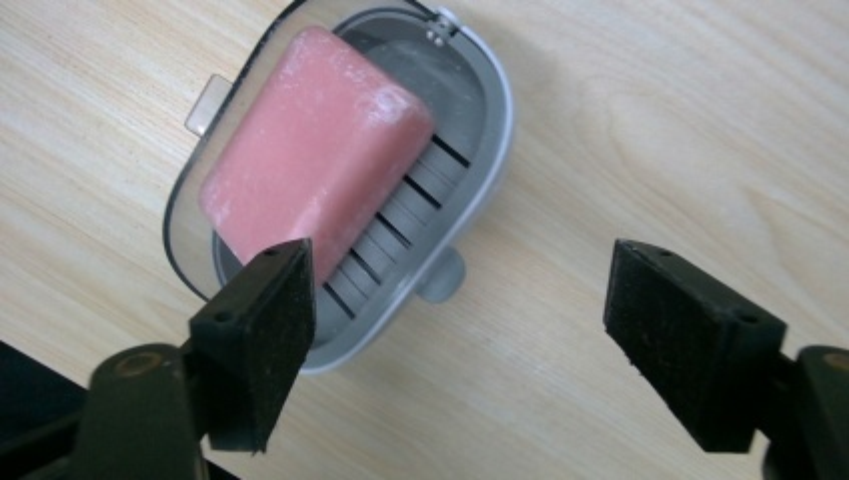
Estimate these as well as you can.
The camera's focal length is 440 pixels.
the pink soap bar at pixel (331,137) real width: 60 mm
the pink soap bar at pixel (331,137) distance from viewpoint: 147 mm
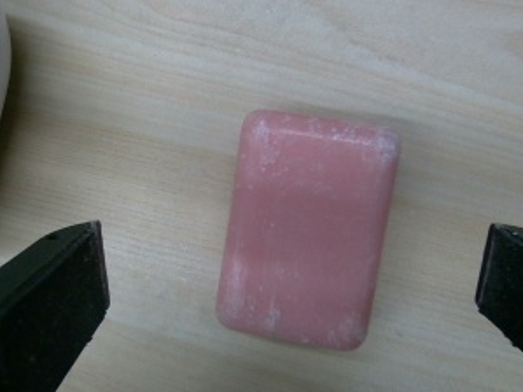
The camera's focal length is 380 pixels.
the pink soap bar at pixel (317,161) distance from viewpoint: 121 mm
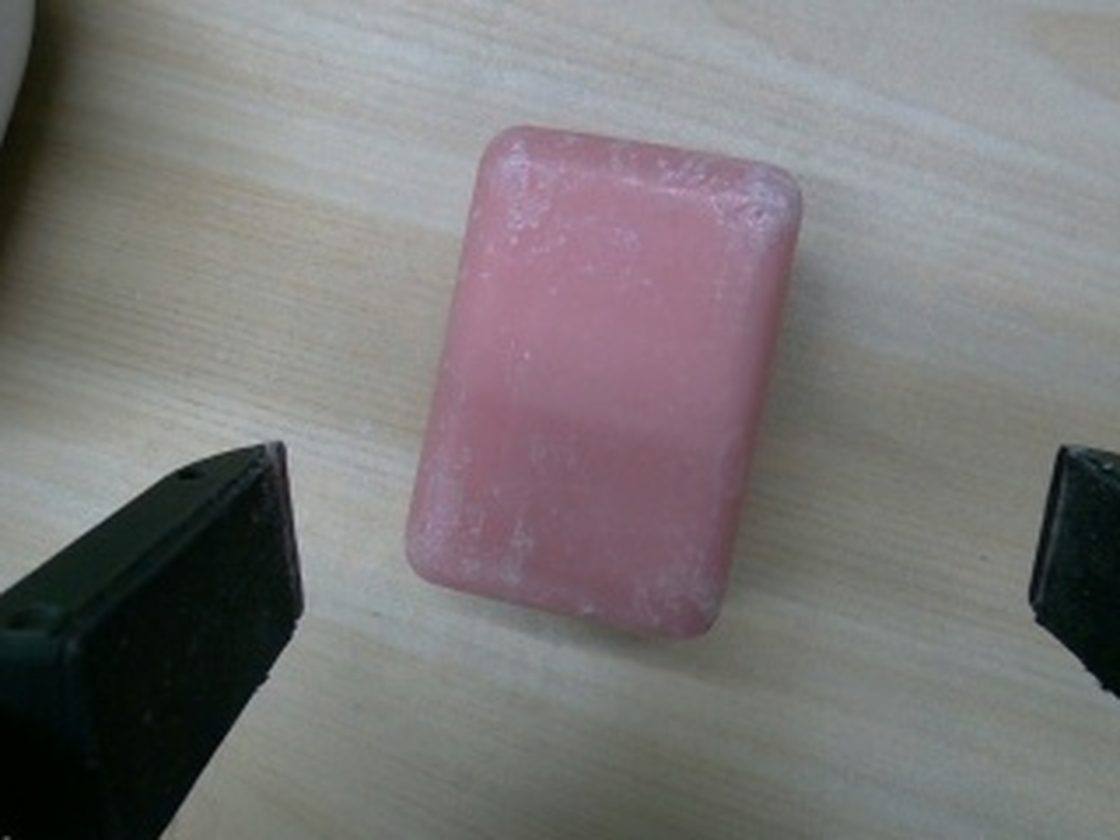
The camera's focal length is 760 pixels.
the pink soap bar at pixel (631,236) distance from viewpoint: 117 mm
